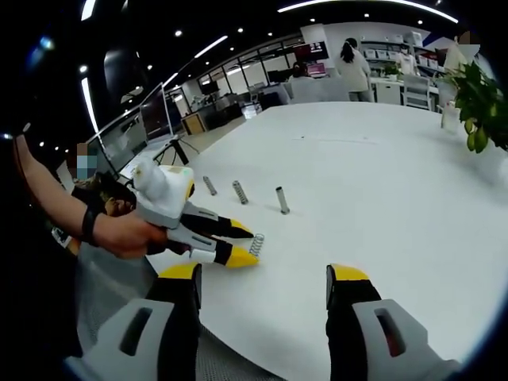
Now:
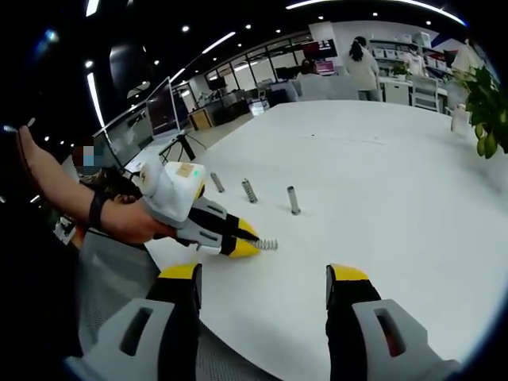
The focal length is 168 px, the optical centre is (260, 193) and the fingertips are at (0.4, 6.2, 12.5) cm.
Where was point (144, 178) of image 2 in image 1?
[139, 174]
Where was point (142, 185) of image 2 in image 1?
[136, 181]
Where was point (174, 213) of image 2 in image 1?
[166, 209]
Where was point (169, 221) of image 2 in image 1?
[162, 219]
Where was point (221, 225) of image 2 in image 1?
[214, 227]
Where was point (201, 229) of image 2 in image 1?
[193, 234]
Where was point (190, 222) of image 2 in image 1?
[182, 226]
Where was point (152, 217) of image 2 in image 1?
[145, 219]
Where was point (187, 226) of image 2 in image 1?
[179, 228]
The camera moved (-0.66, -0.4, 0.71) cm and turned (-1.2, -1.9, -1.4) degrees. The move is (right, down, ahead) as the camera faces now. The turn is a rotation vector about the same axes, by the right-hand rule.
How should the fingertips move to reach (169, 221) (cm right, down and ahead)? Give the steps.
Match in image 1: (162, 219)
Lens distortion: too large to triangulate
Depth ~ 18.2 cm
Right of the camera ~ -11.1 cm
Down from the camera ~ 3.3 cm
From the fingertips = (right, down, depth) - fingertips = (-11.1, 3.3, 18.2) - (0.4, 6.2, 12.5) = (-11.5, -2.9, 5.7) cm
Would closing now pinch that exact spot? no
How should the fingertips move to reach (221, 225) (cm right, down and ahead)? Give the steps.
Match in image 1: (214, 227)
Lens distortion: small
With the camera's turn undone = (214, 227) rotated by (1.2, 1.9, 1.4) degrees = (219, 222)
Disparity in y = 222 - 225 = -3 px, too small to triangulate
Depth ~ 25.5 cm
Right of the camera ~ -6.1 cm
Down from the camera ~ 5.0 cm
From the fingertips = (right, down, depth) - fingertips = (-6.1, 5.0, 25.5) - (0.4, 6.2, 12.5) = (-6.5, -1.2, 13.0) cm
Would closing now pinch that exact spot? no
